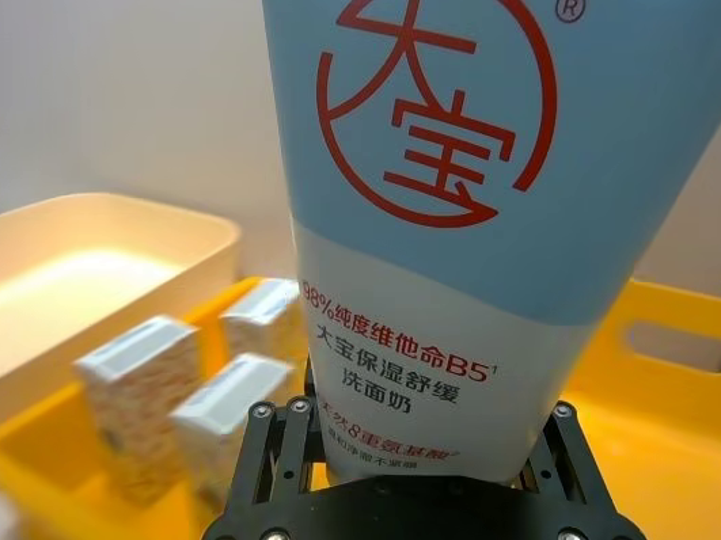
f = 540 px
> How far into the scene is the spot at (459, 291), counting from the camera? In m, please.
About 0.086 m.
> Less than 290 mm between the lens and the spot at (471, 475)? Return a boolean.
True
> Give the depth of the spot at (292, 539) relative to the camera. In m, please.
About 0.111 m.
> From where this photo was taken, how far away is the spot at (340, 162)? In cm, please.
About 8.1 cm.
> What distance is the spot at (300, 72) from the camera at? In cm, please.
About 7.7 cm.
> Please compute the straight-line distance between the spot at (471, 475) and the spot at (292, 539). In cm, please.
About 4.2 cm.
